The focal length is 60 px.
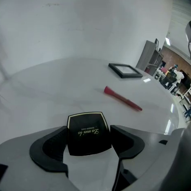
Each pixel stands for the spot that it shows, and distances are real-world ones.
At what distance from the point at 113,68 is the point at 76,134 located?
0.939 feet

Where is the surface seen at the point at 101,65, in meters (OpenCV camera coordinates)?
(0.029, -0.146, 0.290)

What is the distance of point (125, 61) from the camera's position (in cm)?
60.2

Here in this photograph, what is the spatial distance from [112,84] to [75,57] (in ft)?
0.966

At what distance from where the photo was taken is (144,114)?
147 millimetres

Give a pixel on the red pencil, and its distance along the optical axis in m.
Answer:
[122,99], 0.161 m

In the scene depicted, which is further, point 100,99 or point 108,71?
point 108,71

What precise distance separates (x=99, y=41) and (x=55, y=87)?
0.412 m

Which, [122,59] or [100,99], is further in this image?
[122,59]

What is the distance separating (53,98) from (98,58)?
44.0 cm

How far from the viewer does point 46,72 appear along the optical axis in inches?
7.86

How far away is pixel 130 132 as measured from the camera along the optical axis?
0.075 meters

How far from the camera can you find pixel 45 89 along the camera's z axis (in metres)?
0.147

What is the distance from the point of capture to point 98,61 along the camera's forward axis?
12.69 inches

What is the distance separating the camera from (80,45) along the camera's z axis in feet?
1.018

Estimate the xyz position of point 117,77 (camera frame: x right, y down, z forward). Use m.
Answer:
(0.088, -0.073, 0.241)

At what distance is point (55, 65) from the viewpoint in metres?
0.244
